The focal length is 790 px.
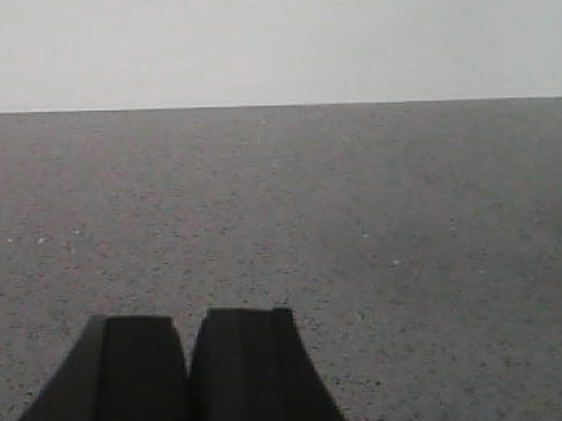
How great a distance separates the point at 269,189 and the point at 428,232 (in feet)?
0.35

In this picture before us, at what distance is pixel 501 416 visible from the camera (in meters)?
0.32

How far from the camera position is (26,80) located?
2.160 ft

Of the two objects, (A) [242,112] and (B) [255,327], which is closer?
(B) [255,327]

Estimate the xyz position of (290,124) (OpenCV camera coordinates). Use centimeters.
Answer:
(0.8, -7.1, 65.3)

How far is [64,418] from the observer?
85 millimetres

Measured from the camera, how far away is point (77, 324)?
0.35m

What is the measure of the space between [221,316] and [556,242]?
1.280 feet

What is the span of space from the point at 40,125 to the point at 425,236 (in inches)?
12.94

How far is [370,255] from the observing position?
1.433ft

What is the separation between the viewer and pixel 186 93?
0.69 metres

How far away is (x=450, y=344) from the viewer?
359 millimetres

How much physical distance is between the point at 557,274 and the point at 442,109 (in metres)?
0.30

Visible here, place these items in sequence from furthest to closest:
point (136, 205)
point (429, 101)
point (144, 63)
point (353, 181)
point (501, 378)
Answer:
point (429, 101) → point (144, 63) → point (353, 181) → point (136, 205) → point (501, 378)

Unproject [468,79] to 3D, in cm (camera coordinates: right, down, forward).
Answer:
(16.9, -12.0, 74.3)

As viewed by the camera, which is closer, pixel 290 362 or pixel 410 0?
pixel 290 362

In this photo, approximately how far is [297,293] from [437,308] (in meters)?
0.07

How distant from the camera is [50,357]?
0.33 meters

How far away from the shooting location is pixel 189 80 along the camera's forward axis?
689 millimetres

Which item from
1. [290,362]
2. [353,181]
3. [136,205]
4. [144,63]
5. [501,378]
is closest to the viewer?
[290,362]

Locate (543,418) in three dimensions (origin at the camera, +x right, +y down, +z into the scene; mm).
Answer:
(97, 77, 317)

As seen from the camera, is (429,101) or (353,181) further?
(429,101)

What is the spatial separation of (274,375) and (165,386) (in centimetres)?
1.3
